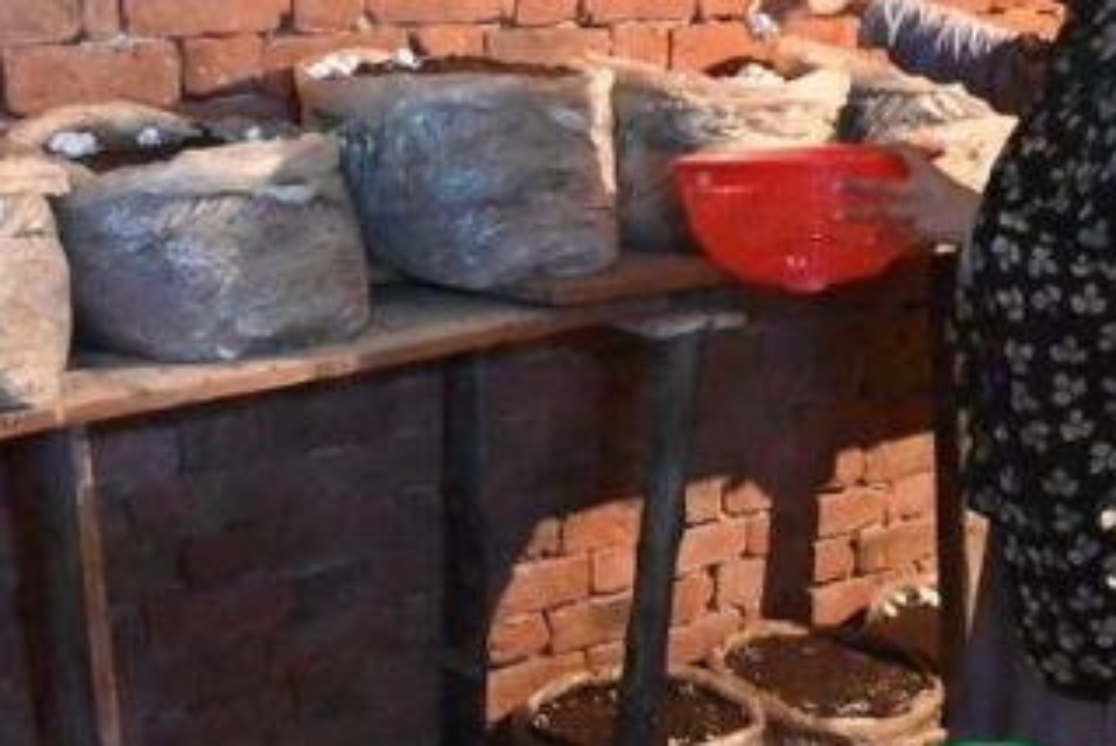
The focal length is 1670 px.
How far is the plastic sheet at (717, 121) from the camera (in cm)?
257.8
